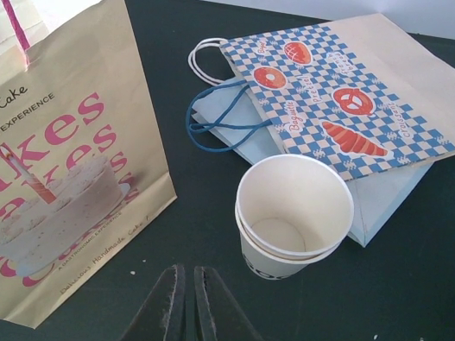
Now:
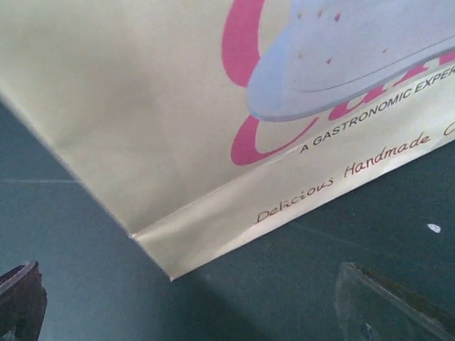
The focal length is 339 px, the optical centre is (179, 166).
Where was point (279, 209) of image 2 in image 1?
[70, 285]
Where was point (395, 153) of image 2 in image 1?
[113, 247]
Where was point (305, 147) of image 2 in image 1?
[59, 268]
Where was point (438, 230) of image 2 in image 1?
[134, 273]
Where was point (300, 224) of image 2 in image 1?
[84, 286]
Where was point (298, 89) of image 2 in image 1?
[34, 267]
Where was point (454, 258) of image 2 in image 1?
[139, 282]
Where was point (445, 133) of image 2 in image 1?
[130, 233]
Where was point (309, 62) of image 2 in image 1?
[32, 263]
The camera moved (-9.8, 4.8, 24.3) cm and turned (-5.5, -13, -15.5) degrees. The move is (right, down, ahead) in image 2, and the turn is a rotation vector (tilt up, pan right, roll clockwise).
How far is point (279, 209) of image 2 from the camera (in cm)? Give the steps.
In image 1: (70, 285)
Lens distortion: small
Corrected for the turn = (70, 285) rotated by (5.5, 13, 15.5) degrees = (130, 224)
Disparity in x = 130 − 279 = -149 px
Pixels from centre = 130 − 179 = -49 px
Depth = (focal length × move right − pixels from centre × move ahead) / disparity = (339 × (-9.8) − (-49) × 24.3) / (-149) = (-3322.2 − (-1190.7)) / (-149) = -2131.5 / (-149) = 14.3 cm
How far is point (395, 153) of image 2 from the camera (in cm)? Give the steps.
In image 1: (113, 247)
Lens distortion: small
Corrected for the turn = (113, 247) rotated by (5.5, 13, 15.5) degrees = (176, 203)
Disparity in x = 176 − 395 = -219 px
Pixels from centre = 176 − 179 = -3 px
Depth = (focal length × move right − pixels from centre × move ahead) / disparity = (339 × (-9.8) − (-3) × 24.3) / (-219) = (-3322.2 − (-72.9)) / (-219) = -3249.3 / (-219) = 14.8 cm
